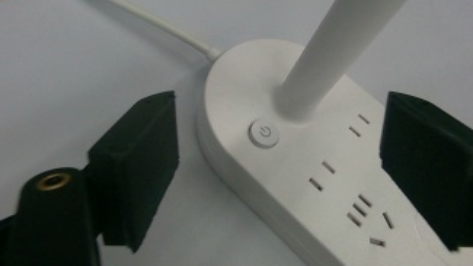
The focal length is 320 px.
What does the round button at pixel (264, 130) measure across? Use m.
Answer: 0.016 m.
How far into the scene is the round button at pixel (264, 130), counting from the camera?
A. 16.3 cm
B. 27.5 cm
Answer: A. 16.3 cm
